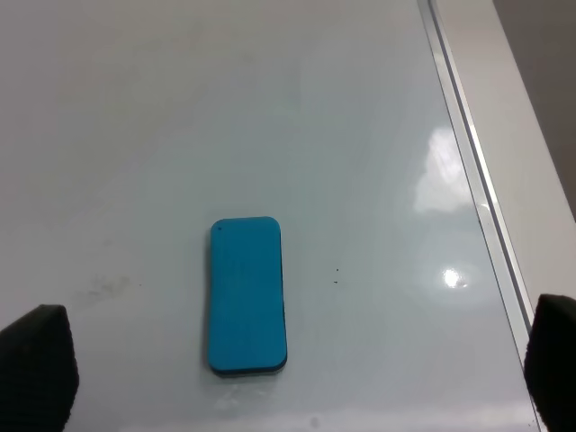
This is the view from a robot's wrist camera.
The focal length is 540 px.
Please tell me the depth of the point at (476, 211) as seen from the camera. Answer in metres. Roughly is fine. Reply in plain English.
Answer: The distance between the lens and the point at (476, 211) is 0.43 m.
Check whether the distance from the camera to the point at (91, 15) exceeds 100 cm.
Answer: No
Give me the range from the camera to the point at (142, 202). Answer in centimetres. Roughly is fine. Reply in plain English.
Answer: Looking through the camera, the point at (142, 202) is about 43 cm away.
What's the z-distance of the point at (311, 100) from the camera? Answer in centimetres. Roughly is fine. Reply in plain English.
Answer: The point at (311, 100) lies at roughly 48 cm from the camera.
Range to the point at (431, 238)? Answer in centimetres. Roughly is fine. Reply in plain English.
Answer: In camera coordinates, the point at (431, 238) has a depth of 42 cm.
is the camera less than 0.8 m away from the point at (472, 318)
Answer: Yes
